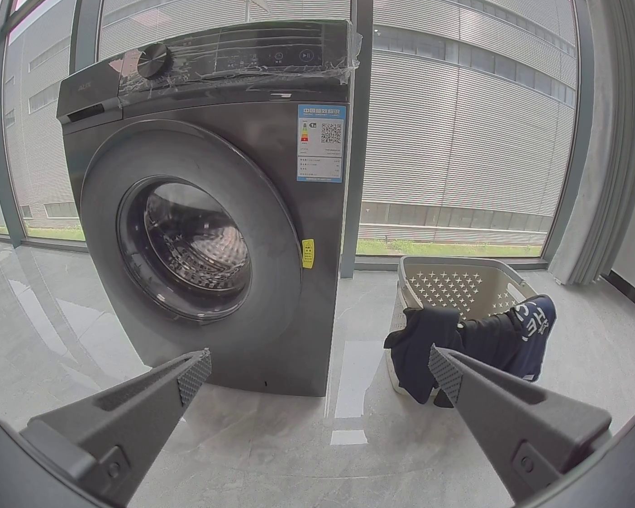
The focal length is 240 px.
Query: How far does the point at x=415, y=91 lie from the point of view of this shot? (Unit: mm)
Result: roughly 896 mm
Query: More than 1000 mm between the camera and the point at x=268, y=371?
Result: no
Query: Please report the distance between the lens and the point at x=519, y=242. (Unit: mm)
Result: roughly 1275 mm
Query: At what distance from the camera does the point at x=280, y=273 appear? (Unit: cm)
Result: roughly 37 cm
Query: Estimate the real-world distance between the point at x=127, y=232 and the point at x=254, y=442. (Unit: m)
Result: roughly 0.58 m
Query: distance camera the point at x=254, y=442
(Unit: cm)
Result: roughly 50 cm
